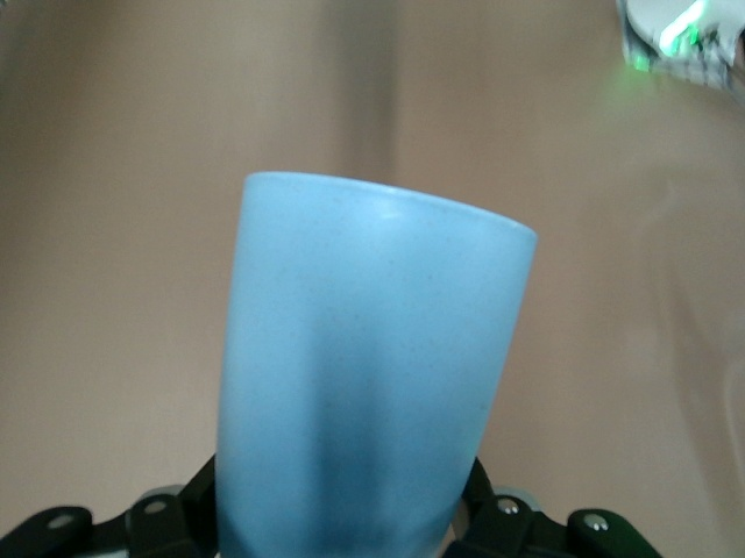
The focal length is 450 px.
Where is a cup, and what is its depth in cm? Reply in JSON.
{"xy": [373, 372], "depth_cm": 8.4}
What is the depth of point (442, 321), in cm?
8.5
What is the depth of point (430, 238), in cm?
7.9
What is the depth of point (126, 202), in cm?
53.2
